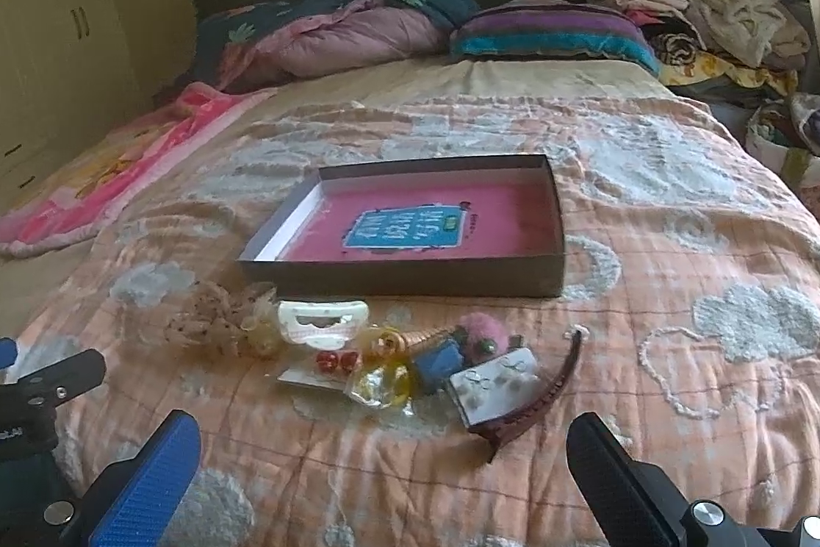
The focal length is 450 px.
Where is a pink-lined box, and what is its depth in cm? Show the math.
Position in the image: (357, 229)
Endpoints: (261, 226), (561, 225)
Apparent span = sqrt((561 - 261)**2 + (226 - 225)**2) = 300 px
Actual span ~ 32.2 cm
Distance from the camera = focal length * actual span / apparent span = 450 * 32.2 / 300 = 48.3 cm
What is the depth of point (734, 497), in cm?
19.5
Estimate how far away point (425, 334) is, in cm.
34.8
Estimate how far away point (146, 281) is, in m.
0.502
